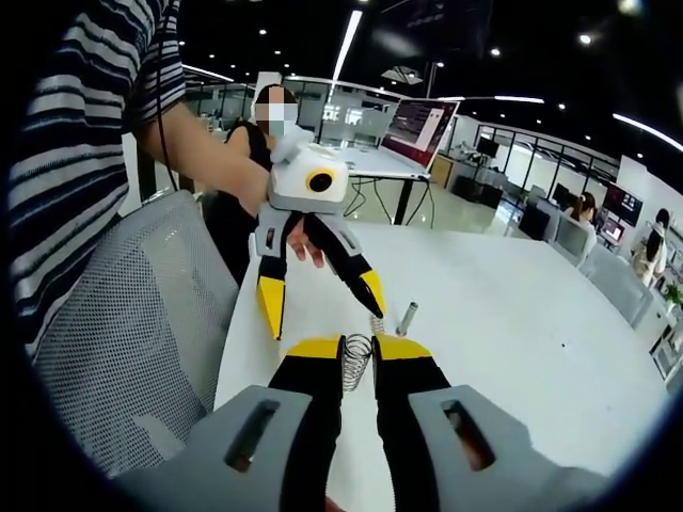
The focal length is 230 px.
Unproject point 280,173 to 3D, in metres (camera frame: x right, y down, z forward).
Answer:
(-0.067, -0.067, 0.198)

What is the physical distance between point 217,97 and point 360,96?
140.93 inches

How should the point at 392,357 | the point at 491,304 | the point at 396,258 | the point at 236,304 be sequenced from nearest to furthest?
the point at 392,357 → the point at 236,304 → the point at 491,304 → the point at 396,258

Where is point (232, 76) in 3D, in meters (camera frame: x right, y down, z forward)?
(-2.969, -4.213, 3.884)

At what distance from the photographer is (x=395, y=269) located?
1.544 ft

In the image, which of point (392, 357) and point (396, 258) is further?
point (396, 258)

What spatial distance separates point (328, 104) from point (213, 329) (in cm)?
581.2

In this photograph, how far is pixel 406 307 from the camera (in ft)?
1.209

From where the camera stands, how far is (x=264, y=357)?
0.774 ft

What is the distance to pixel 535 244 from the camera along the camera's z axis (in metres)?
0.830

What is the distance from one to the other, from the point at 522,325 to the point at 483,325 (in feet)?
0.380

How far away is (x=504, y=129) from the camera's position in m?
4.290

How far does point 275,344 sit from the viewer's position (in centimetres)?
26.0

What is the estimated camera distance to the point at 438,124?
580mm

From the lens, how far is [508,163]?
14.338 ft

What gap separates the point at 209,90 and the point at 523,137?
7.806 metres

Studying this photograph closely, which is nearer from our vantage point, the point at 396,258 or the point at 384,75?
the point at 396,258

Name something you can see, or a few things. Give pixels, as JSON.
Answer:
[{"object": "mesh chair", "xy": [129, 321]}]
